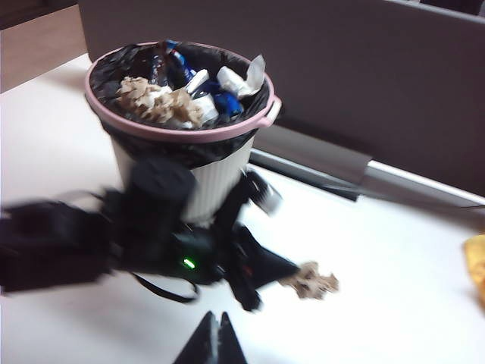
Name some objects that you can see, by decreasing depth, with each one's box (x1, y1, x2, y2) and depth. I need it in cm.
- black trash bag: [89, 42, 270, 169]; 51.3 cm
- blue plastic wrapper: [161, 39, 178, 52]; 49.8 cm
- blue plastic wrapper: [164, 49, 196, 89]; 48.5 cm
- crumpled white paper: [217, 55, 265, 99]; 47.8 cm
- crumpled white paper: [185, 69, 209, 94]; 47.3 cm
- blue plastic wrapper: [212, 92, 242, 119]; 47.1 cm
- crumpled white paper: [192, 94, 219, 124]; 46.6 cm
- trash bin: [85, 42, 281, 223]; 41.1 cm

